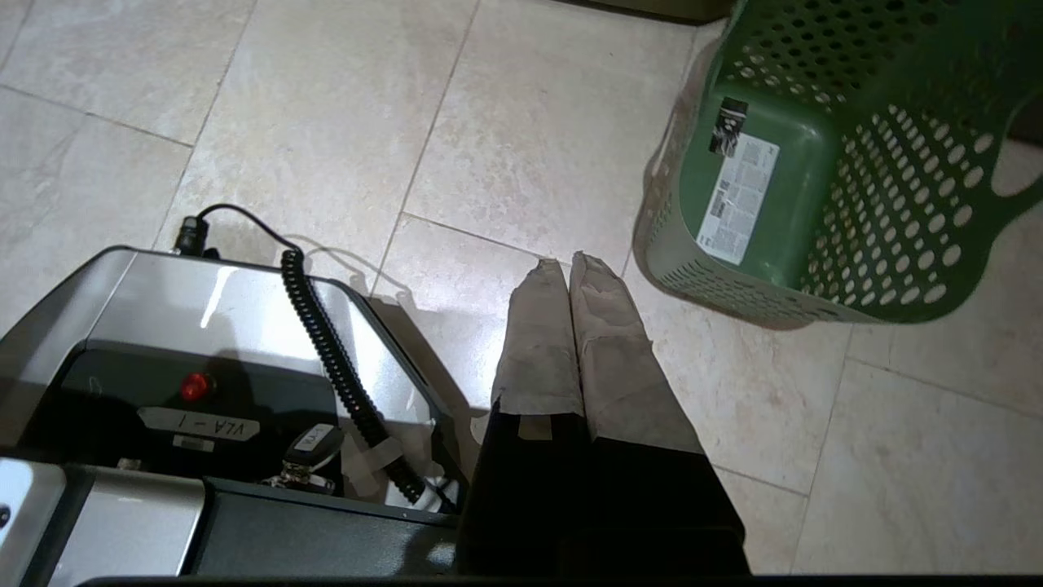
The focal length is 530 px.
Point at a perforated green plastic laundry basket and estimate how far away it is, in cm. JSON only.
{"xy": [856, 162], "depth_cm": 70.9}
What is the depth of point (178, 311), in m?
0.509
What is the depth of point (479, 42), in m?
0.816
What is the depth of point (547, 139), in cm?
79.5
